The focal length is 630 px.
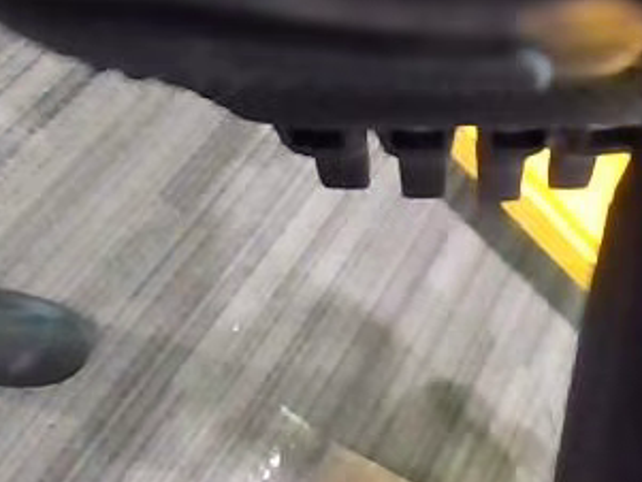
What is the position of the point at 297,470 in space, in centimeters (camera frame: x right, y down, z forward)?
(-2.0, 23.1, 67.1)

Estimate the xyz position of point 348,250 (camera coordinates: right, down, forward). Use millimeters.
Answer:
(33, 11, 744)

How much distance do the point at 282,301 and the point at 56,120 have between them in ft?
0.881

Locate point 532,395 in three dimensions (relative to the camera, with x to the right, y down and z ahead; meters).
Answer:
(0.298, 0.224, 0.875)

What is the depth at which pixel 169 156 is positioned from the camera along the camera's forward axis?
2.194 feet

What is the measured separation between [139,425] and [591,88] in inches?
26.11

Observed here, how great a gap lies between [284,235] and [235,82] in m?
0.647

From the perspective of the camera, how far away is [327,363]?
0.741 meters

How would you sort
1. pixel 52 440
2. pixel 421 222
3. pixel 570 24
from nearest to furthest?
pixel 570 24 → pixel 52 440 → pixel 421 222

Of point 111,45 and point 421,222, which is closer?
point 111,45

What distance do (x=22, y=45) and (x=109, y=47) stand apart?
2.062 ft

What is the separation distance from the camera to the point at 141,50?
6.3 cm

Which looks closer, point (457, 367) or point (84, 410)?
point (84, 410)

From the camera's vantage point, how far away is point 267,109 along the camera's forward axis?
8.3 cm

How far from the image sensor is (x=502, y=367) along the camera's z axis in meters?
0.850

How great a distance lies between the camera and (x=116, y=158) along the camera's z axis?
2.145 feet

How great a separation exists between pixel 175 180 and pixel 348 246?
195 millimetres

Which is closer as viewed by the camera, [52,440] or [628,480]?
[628,480]

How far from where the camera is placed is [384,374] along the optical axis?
30.37 inches

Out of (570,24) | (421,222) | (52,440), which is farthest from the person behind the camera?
(421,222)

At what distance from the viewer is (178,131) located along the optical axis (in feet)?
2.203

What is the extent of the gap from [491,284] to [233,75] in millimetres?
804

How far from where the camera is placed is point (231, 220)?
69.3 cm
